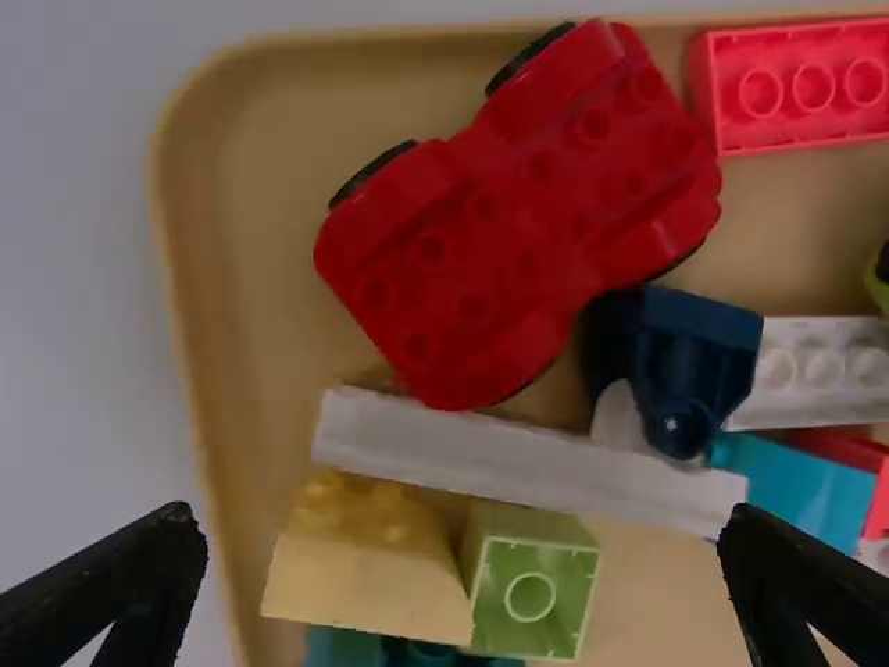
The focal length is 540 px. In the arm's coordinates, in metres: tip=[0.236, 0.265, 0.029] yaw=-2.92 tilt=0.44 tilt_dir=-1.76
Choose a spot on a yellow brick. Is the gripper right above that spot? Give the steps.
Yellow brick: at (368, 563)
Going straight down, the gripper lands at: (431, 475)
Error right in the picture ~ -0.016 m
Error up in the picture ~ -0.016 m
Picture right, in the arm's axes = (cos(yaw), sin(yaw)) = (cos(-2.92), sin(-2.92)) = (-0.976, -0.220)
Picture up, in the arm's axes = (-sin(yaw), cos(yaw)) = (0.220, -0.976)
Move = error right * picture right + error up * picture up = -0.016 * (-0.976, -0.220) + (-0.016) * (0.220, -0.976) = (0.012, 0.019) m
Goal = tip + move = (0.236, 0.265) + (0.012, 0.019) = (0.248, 0.284) m
Distance to move = sqrt(0.012**2 + 0.019**2) = 0.022 m
Lined up (within 0.02 m)? 0.022 >= 0.02, so no
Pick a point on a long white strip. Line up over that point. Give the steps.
Long white strip: at (520, 464)
Going straight down, the gripper lands at: (431, 475)
Error right in the picture ~ 0.021 m
Error up in the picture ~ 0.002 m
Picture right, in the arm's axes = (cos(yaw), sin(yaw)) = (cos(-2.92), sin(-2.92)) = (-0.976, -0.220)
Picture up, in the arm's axes = (-sin(yaw), cos(yaw)) = (0.220, -0.976)
Move = error right * picture right + error up * picture up = 0.021 * (-0.976, -0.220) + 0.002 * (0.220, -0.976) = (-0.020, -0.007) m
Goal = tip + move = (0.236, 0.265) + (-0.020, -0.007) = (0.216, 0.258) m
Distance to move = sqrt((-0.020)**2 + (-0.007)**2) = 0.021 m
Already lined up (within 0.02 m)? 0.021 >= 0.02, so no
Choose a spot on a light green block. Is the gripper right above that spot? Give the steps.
Light green block: at (531, 581)
Going straight down, the gripper lands at: (431, 475)
Error right in the picture ~ 0.025 m
Error up in the picture ~ -0.029 m
Picture right, in the arm's axes = (cos(yaw), sin(yaw)) = (cos(-2.92), sin(-2.92)) = (-0.976, -0.220)
Picture up, in the arm's axes = (-sin(yaw), cos(yaw)) = (0.220, -0.976)
Move = error right * picture right + error up * picture up = 0.025 * (-0.976, -0.220) + (-0.029) * (0.220, -0.976) = (-0.031, 0.023) m
Goal = tip + move = (0.236, 0.265) + (-0.031, 0.023) = (0.205, 0.288) m
Distance to move = sqrt((-0.031)**2 + 0.023**2) = 0.039 m
Lined up (within 0.02 m)? 0.039 >= 0.02, so no
